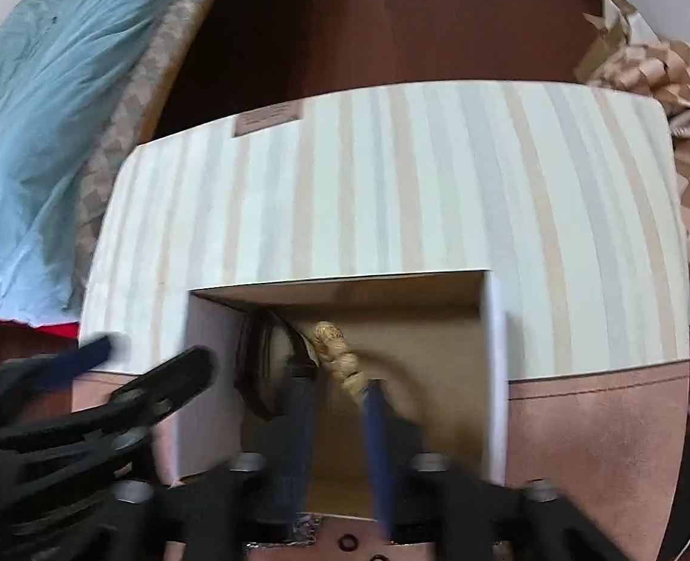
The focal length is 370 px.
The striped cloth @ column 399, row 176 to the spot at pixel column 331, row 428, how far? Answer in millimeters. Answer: 188 mm.
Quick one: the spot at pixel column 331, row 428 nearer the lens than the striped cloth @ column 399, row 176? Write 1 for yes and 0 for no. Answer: 1
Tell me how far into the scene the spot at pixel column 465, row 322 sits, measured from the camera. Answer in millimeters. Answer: 224 mm.
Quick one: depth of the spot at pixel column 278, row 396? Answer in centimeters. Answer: 24.1 cm.
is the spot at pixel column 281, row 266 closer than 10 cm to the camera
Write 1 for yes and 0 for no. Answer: 0
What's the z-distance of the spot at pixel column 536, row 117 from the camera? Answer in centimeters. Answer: 24.7 cm.
